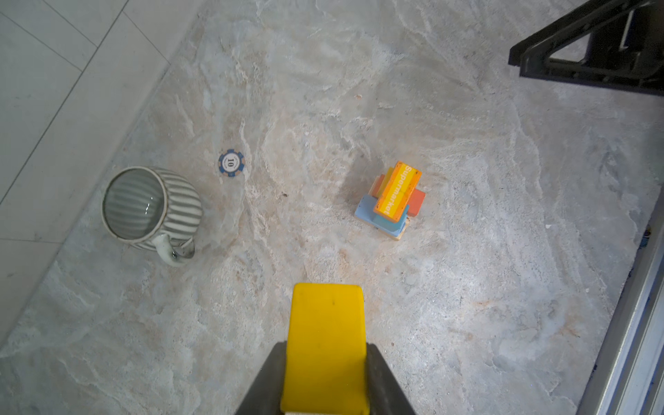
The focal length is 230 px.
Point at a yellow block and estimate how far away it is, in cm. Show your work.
Pixel: (326, 346)
Edge pixels: (286, 347), (366, 350)
Size in pixels = √((366 − 286)² + (350 − 347)²) = 80 px
Actual size ≈ 2.9 cm
Depth = focal length × actual size ÷ size in pixels = 230 × 2.9 ÷ 80 = 8.3 cm
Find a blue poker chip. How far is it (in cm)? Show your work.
Pixel: (231, 160)
Edge pixels: (220, 171), (242, 154)
Size in pixels = √((242 − 220)² + (171 − 154)²) = 28 px
Actual size ≈ 4.1 cm
Depth = focal length × actual size ÷ size in pixels = 230 × 4.1 ÷ 28 = 33.7 cm
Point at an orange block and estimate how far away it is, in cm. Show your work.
Pixel: (416, 206)
Edge pixels: (409, 215), (420, 190)
Size in pixels = √((420 − 409)² + (215 − 190)²) = 27 px
Actual size ≈ 3.3 cm
Depth = focal length × actual size ÷ size in pixels = 230 × 3.3 ÷ 27 = 28.1 cm
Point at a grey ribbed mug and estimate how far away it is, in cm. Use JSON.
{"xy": [150, 203], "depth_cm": 30.5}
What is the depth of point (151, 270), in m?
0.340
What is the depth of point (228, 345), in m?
0.316
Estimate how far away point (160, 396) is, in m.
0.313
